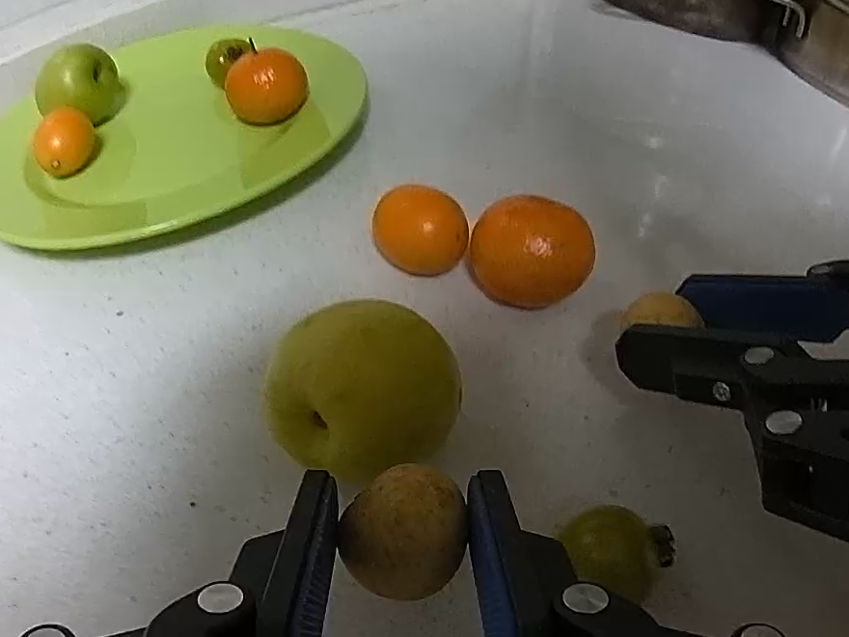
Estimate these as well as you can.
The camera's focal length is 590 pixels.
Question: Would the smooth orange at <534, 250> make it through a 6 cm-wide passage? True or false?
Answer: True.

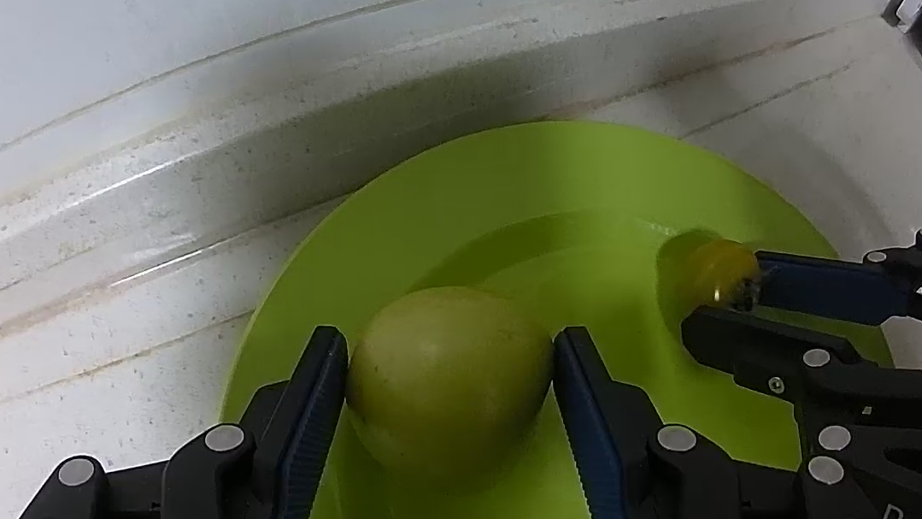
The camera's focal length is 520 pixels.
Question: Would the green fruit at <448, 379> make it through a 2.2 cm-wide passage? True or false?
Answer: False.

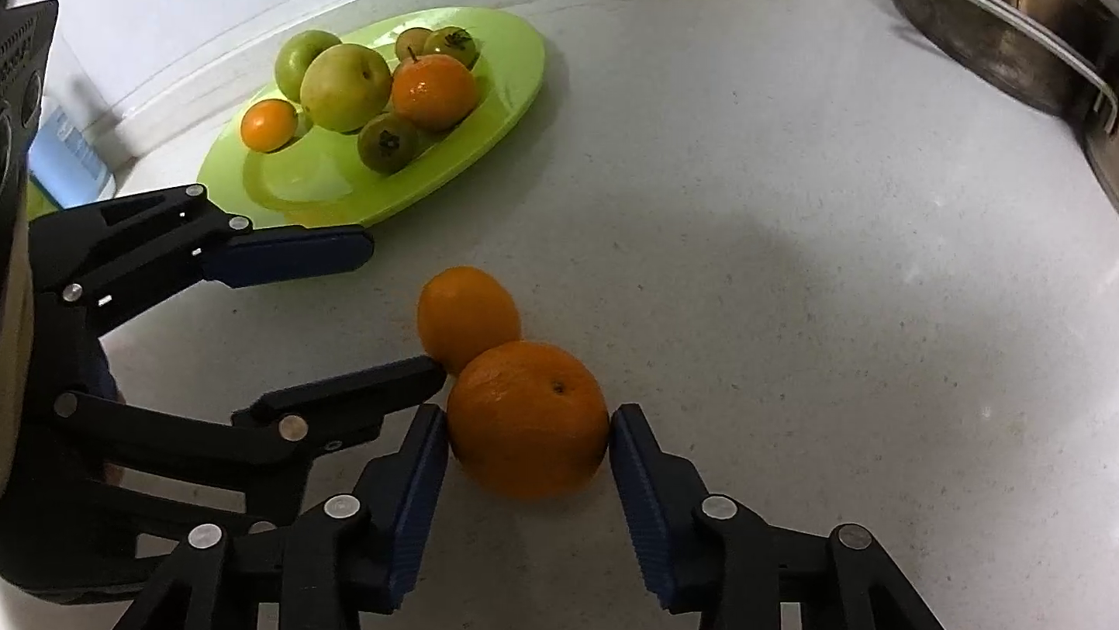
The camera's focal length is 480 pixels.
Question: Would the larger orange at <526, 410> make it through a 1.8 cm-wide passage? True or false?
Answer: False.

